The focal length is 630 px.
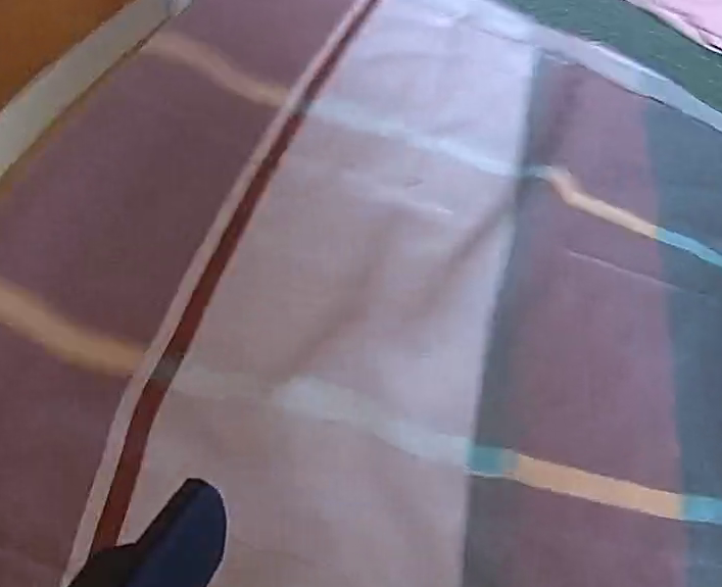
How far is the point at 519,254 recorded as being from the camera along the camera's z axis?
13.95 inches

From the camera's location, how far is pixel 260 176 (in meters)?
0.344

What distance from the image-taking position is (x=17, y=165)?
0.287m

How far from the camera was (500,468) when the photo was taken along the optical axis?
0.897 ft

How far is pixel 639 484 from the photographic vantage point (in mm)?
282

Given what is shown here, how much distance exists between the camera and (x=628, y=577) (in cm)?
25.1

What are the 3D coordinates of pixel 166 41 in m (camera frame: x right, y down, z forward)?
(-0.132, -0.163, 0.376)

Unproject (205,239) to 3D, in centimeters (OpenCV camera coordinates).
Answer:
(-7.9, -2.7, 31.0)

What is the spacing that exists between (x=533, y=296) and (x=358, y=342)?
0.107 m

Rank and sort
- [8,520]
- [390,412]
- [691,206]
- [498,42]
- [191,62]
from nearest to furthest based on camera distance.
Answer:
[8,520]
[390,412]
[191,62]
[691,206]
[498,42]

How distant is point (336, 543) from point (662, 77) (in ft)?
1.814

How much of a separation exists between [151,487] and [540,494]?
0.171m

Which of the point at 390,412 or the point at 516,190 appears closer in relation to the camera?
the point at 390,412

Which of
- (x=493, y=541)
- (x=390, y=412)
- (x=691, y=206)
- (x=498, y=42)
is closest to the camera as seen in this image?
(x=493, y=541)

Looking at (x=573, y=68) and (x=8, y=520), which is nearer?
(x=8, y=520)

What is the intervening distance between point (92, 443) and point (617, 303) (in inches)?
11.56

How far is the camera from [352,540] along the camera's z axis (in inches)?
9.45

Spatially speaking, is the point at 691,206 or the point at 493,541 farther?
the point at 691,206

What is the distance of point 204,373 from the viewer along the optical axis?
10.57 inches

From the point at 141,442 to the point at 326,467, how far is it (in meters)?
0.078

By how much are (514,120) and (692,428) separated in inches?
9.81

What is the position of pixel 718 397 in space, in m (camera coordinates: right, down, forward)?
(0.211, 0.063, 0.327)

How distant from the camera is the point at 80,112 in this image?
0.322 metres
